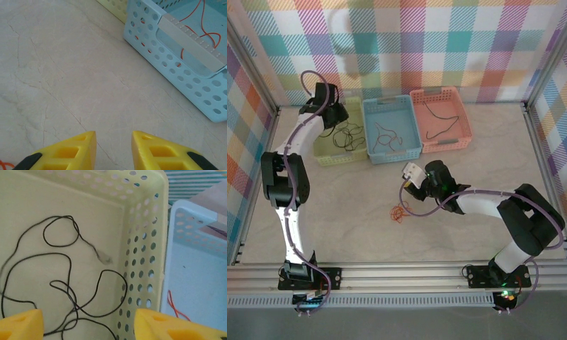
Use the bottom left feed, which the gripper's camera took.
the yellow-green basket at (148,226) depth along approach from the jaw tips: 14 cm.
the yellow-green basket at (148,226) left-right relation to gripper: Right.
